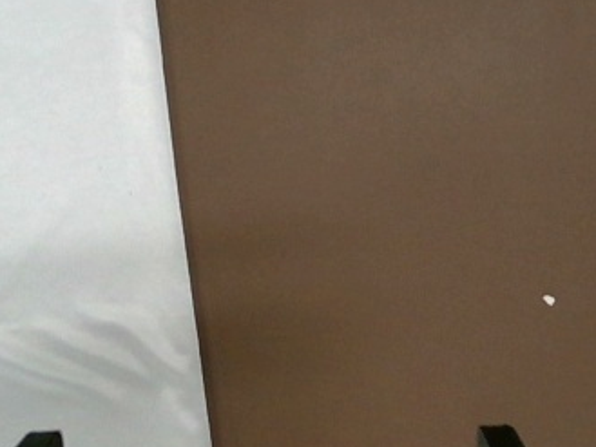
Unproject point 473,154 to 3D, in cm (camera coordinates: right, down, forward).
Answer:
(14.7, -5.8, 58.2)

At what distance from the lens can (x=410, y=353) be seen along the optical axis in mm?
604

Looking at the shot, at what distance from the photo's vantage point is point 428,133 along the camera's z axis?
1.905ft

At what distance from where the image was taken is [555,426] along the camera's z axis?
60.8cm

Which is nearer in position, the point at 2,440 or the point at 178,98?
the point at 178,98

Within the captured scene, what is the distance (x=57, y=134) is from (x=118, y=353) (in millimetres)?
193

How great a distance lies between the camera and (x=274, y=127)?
1.916ft

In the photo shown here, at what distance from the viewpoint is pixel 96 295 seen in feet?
1.986

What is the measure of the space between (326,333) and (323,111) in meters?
0.189

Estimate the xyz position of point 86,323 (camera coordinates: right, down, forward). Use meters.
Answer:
(-0.180, 0.084, 0.608)

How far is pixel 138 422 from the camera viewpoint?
2.025ft

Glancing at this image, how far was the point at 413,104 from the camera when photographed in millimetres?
578

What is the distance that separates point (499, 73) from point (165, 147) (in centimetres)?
28.5

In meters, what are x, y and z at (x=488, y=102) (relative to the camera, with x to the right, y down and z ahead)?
(0.159, -0.102, 0.576)

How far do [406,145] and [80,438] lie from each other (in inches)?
14.84

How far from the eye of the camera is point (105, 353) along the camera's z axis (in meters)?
0.611

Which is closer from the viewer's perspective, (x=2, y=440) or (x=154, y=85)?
(x=154, y=85)

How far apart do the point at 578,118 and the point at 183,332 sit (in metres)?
0.379

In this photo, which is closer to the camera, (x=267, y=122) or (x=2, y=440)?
(x=267, y=122)

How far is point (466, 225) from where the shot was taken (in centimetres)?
58.9

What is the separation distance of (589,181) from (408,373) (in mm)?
224
